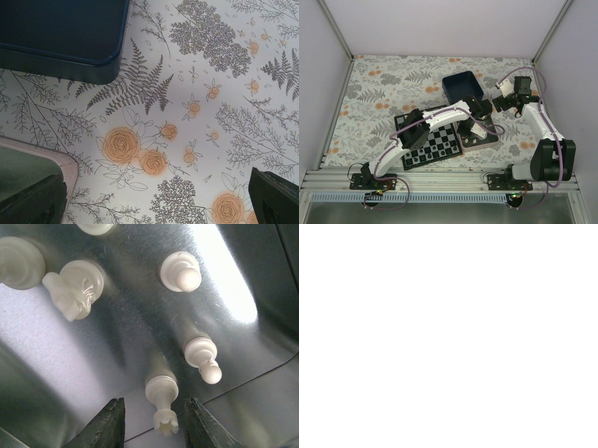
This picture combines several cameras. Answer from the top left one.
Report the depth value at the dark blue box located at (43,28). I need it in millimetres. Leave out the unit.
233
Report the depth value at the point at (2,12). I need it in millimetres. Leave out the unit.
229
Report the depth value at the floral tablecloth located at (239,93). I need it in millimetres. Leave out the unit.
261
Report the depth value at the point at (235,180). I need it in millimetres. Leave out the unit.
238
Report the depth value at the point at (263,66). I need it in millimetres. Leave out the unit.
275
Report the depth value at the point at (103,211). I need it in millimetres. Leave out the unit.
208
